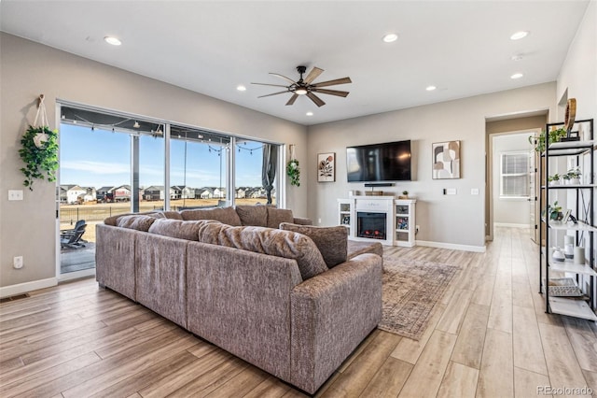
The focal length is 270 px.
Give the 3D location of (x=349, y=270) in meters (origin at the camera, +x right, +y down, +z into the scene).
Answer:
(0.35, 0.49, 1.87)

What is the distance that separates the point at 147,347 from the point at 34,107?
3.20 m

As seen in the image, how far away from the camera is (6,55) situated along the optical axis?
3.06m

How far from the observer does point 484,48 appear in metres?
3.39

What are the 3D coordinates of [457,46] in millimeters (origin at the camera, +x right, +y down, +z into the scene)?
(1935, -1856, 3340)

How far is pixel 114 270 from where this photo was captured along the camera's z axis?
3.03m

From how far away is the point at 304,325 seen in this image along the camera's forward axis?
1489 mm

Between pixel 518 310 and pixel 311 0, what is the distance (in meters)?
3.53

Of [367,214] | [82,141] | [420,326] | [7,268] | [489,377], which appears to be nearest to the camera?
[489,377]

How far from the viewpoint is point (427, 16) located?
9.03 ft

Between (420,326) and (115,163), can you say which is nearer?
(420,326)

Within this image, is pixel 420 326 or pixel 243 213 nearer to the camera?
pixel 420 326

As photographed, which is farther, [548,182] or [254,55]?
[254,55]

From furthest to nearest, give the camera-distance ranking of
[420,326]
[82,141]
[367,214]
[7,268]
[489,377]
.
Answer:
[367,214]
[82,141]
[7,268]
[420,326]
[489,377]

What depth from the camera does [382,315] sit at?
2545mm

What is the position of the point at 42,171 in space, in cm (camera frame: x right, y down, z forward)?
(-309, -33, 331)

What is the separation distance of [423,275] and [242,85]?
4044mm

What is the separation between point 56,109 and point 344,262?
158 inches

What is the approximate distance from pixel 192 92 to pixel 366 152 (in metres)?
3.85

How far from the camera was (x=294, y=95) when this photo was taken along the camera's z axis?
4.00 m

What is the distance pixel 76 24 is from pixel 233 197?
3523 mm

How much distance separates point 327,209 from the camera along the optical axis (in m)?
7.20

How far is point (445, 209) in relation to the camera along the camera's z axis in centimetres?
549
